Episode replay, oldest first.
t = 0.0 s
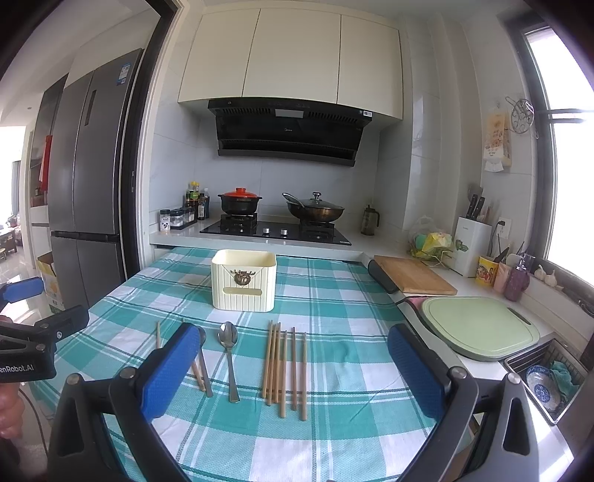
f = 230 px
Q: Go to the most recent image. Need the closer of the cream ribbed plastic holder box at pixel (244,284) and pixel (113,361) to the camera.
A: Pixel (113,361) is closest.
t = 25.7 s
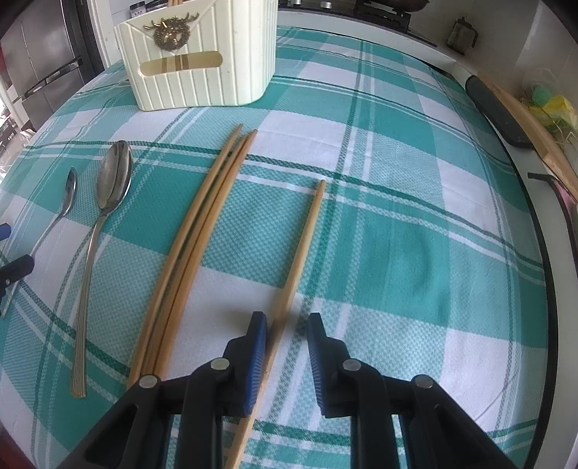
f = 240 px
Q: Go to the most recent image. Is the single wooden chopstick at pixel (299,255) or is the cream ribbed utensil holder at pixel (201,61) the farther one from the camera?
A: That would be the cream ribbed utensil holder.
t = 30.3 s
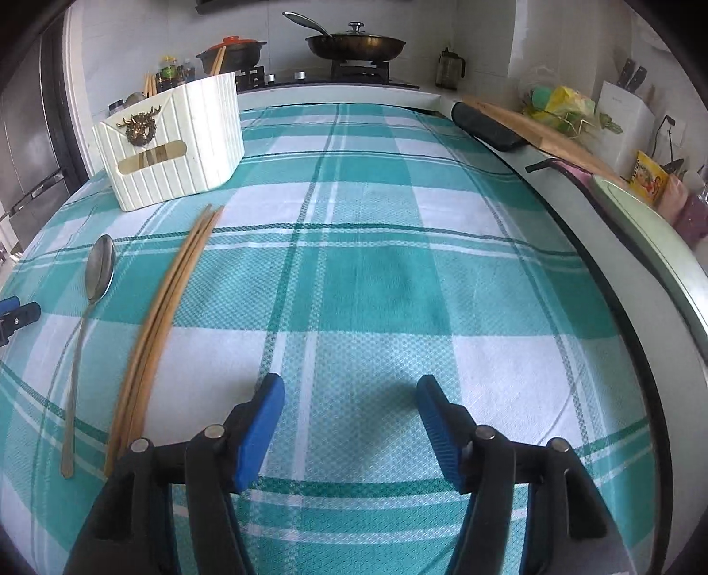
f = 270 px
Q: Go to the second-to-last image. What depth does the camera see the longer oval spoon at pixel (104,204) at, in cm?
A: Maybe 14.7 centimeters.
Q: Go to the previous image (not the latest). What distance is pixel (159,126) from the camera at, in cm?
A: The depth is 20.4 centimeters.
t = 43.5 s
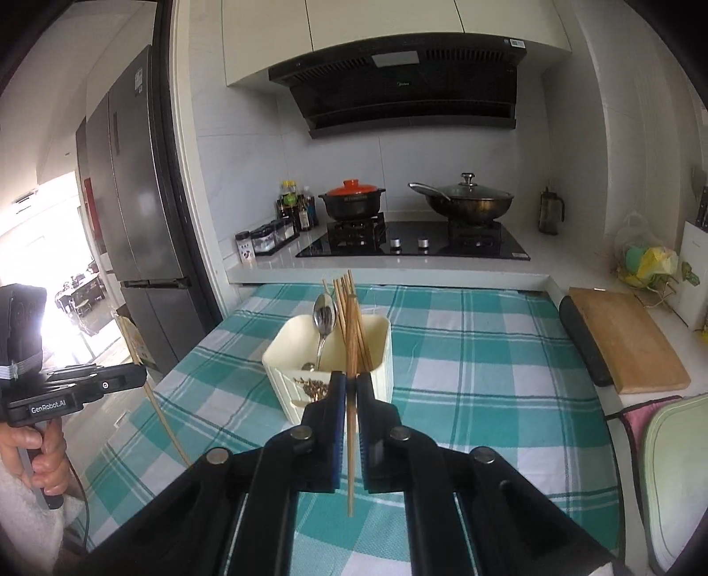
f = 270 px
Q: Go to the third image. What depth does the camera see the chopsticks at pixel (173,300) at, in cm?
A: Estimated at 14.9 centimeters.
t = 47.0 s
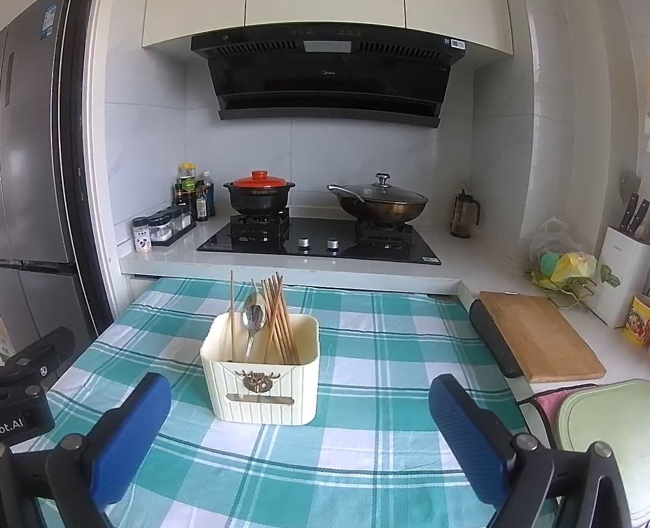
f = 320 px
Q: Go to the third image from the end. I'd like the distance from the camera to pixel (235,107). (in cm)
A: It's 24.2 centimeters away.
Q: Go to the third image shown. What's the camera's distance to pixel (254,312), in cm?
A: It's about 14.9 centimeters away.
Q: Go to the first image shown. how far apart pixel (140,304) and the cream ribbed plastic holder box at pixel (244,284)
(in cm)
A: It's about 29.7 centimeters.
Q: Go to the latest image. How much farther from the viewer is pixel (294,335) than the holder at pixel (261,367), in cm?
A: Pixel (294,335) is 11.2 centimeters farther back.
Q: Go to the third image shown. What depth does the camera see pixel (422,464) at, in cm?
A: Its depth is about 10.0 centimeters.
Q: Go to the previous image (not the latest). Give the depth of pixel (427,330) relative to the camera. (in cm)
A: Around 55.1 centimeters.
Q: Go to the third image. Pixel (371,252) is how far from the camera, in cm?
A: Looks like 18.1 centimeters.
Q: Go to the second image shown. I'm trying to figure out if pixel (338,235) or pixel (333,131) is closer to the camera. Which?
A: Pixel (338,235) is closer.
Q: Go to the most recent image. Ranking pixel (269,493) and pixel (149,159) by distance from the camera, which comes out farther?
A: I'd go with pixel (149,159).
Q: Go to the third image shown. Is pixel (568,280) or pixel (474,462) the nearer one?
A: Pretty sure it's pixel (474,462).
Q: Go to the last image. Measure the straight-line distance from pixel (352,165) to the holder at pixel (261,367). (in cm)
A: Around 107.2 centimeters.
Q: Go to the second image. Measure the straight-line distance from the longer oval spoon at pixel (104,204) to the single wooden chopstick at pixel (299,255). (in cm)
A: 15.7 centimeters or so.
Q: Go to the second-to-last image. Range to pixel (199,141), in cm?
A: The depth is 68.3 centimeters.
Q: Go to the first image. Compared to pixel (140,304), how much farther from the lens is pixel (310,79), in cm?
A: My estimate is 42.5 centimeters.
